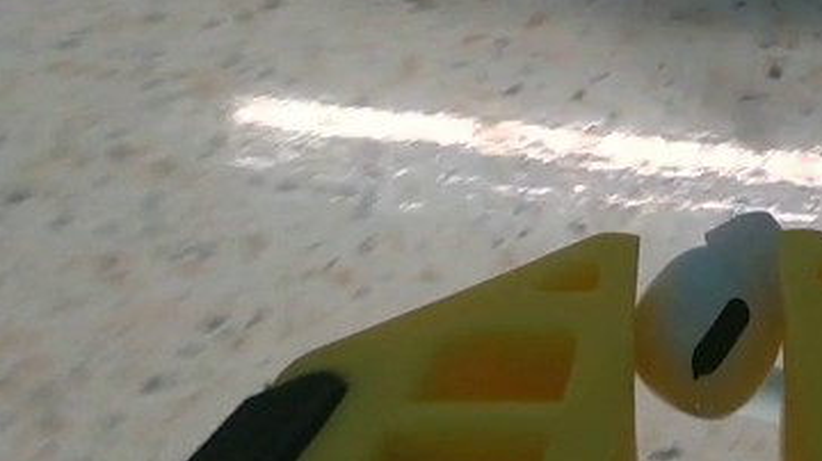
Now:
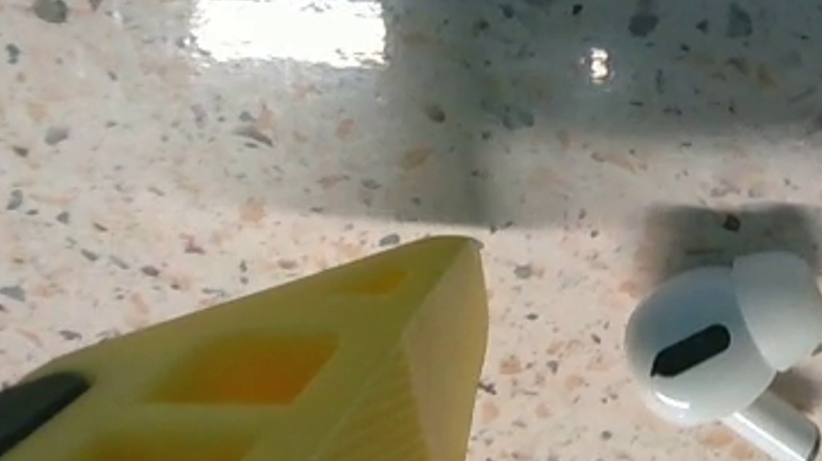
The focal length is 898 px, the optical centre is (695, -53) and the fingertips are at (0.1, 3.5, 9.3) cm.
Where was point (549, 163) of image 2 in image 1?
[637, 21]
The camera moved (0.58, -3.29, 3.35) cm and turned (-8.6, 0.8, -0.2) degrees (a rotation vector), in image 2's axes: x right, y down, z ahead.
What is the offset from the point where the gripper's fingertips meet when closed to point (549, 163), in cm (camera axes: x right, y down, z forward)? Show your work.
Same point in image 1: (637, 21)
Lens distortion: small
Without the rotation = (637, 21) rotated by (8.6, -0.8, 0.2) degrees = (624, -114)
Disparity in y = -114 − 163 = -277 px
Pixels from centre = -114 − (-53) = -61 px
Depth = (focal length × move down − pixels from centre × move ahead) / disparity = (898 × (-3.29) − (-61) × 3.35) / (-277) = (-2954.42 − (-204.35)) / (-277) = -2750.07 / (-277) = 9.9 cm
Right of the camera = (x − centre x) × depth / focal length = (549 − 695) × 9.9 / 898 = -1.6 cm
Down from the camera = (y − centre y) × depth / focal length = (163 − (-53)) × 9.9 / 898 = 2.4 cm
From the fingertips = (right, down, depth) − fingertips = (-1.6, 2.4, 9.9) − (0.1, 3.5, 9.3) = (-1.7, -1.1, 0.6) cm
Between the fingers? maybe
